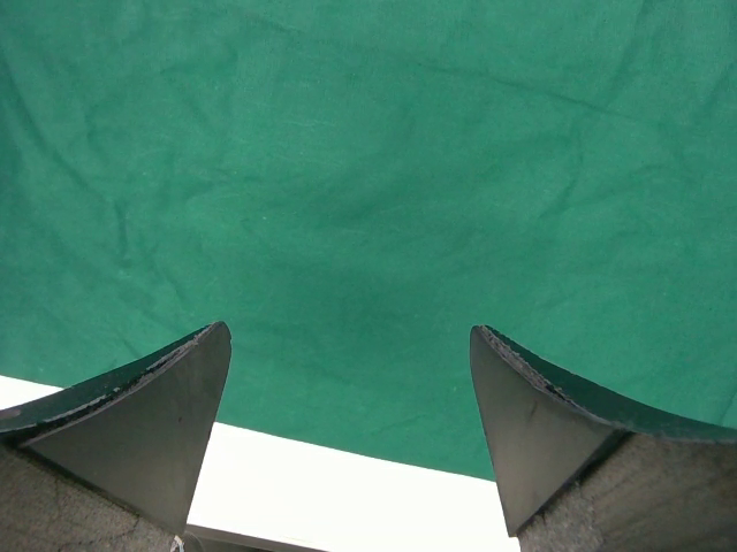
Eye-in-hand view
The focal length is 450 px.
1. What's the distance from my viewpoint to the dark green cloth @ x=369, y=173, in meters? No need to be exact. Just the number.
0.31
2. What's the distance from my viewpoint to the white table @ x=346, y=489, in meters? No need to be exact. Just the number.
0.37
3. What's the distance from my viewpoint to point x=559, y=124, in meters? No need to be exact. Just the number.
0.31
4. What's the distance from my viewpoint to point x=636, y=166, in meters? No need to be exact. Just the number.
0.31
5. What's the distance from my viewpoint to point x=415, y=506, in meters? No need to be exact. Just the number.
0.38
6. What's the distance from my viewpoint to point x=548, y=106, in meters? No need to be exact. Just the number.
0.30
